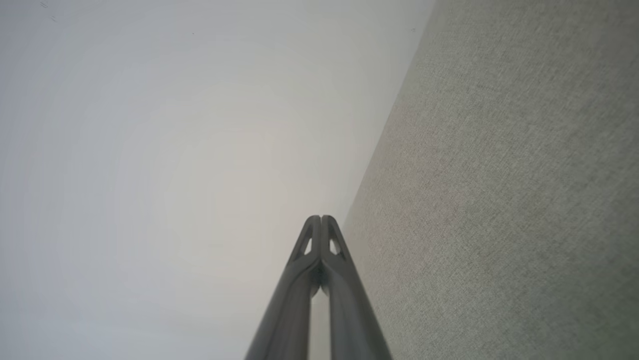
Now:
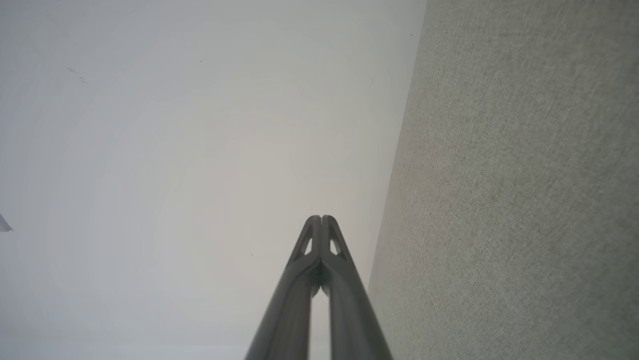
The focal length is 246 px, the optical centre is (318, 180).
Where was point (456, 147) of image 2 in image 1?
[423, 172]
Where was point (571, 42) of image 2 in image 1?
[530, 106]
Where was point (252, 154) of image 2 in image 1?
[228, 141]
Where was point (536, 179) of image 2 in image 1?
[484, 211]
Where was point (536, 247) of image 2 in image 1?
[475, 267]
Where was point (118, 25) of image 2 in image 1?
out of view
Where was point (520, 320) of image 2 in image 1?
[452, 327]
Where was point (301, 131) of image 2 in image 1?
[281, 128]
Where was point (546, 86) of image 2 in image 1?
[505, 136]
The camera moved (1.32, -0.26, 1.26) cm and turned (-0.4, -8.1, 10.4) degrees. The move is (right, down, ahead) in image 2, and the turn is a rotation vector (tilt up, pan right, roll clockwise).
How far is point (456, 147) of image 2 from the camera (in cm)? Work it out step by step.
Match in image 1: (423, 172)
Lens distortion: small
Corrected for the turn = (423, 172) rotated by (0.4, 8.1, -10.4) degrees = (463, 146)
Disparity in x = 463 − 456 = 7 px, too small to triangulate
Depth ≈ 21.2 cm
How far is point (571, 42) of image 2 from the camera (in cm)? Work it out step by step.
Match in image 1: (530, 106)
Lens distortion: too large to triangulate
Depth ≈ 11.3 cm
